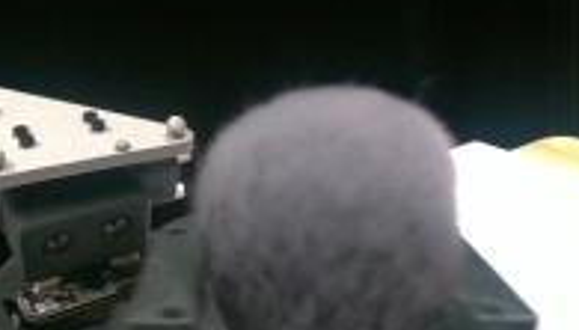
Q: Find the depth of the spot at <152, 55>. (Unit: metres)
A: roughly 1.18 m
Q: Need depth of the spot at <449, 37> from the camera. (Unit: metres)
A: roughly 1.43 m
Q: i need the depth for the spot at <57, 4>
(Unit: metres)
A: roughly 1.10 m
